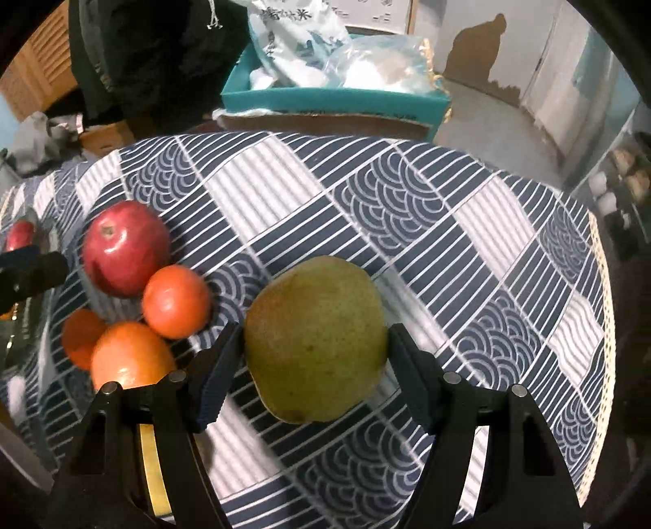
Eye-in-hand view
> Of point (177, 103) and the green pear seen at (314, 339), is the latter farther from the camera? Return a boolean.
False
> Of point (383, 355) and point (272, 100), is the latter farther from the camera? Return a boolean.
True
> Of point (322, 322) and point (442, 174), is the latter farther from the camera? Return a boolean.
True
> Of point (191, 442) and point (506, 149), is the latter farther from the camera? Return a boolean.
True
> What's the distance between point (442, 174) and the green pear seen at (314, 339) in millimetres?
Around 177 mm.
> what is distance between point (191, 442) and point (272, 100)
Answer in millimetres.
Around 380 mm.
